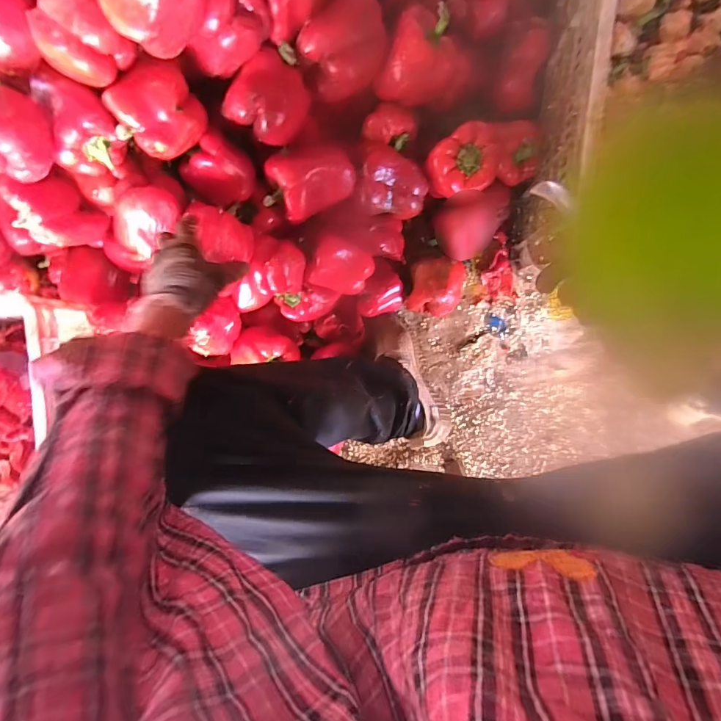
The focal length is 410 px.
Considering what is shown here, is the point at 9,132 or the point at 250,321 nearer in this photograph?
the point at 9,132

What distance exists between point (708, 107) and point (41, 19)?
84.9 cm

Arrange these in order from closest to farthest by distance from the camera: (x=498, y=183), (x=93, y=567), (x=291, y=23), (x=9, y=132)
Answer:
1. (x=93, y=567)
2. (x=9, y=132)
3. (x=291, y=23)
4. (x=498, y=183)

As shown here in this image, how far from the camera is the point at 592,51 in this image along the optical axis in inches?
16.62

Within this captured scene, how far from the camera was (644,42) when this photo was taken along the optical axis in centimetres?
64.0

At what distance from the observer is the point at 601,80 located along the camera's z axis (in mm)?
410

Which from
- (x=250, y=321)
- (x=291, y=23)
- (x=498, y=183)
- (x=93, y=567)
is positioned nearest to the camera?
(x=93, y=567)

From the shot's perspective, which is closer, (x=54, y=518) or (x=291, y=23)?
(x=54, y=518)

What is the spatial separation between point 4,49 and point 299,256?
37.8 centimetres

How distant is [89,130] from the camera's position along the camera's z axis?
1.571 ft

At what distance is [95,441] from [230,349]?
391 millimetres

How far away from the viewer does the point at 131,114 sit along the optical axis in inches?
18.79

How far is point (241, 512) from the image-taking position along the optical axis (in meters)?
0.386

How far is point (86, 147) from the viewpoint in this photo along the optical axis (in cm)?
49.1

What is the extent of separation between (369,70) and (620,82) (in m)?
0.391

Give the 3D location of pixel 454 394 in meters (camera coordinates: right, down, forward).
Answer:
(0.172, 0.062, 0.758)

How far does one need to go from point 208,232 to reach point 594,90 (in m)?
0.465

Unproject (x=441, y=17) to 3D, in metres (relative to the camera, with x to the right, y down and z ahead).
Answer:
(0.098, -0.414, 0.497)

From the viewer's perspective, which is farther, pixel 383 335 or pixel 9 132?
pixel 383 335

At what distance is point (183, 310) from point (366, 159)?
33.1 centimetres

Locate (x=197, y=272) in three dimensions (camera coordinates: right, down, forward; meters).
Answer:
(-0.169, -0.092, 0.427)

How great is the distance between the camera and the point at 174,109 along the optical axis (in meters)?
0.486

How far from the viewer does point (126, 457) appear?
29.0cm
